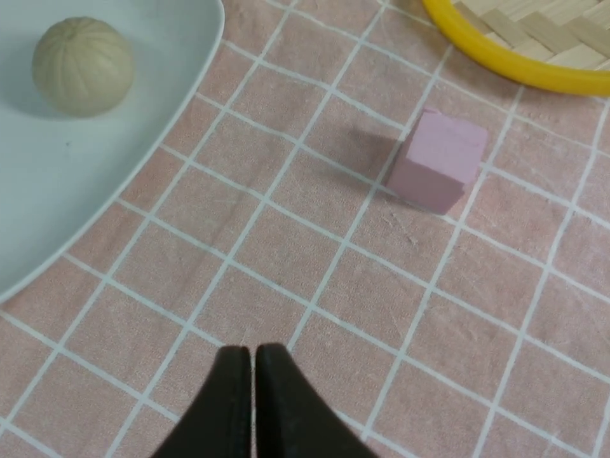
Jaw opening for the pink cube @ 433,173? (in inches)
1.5

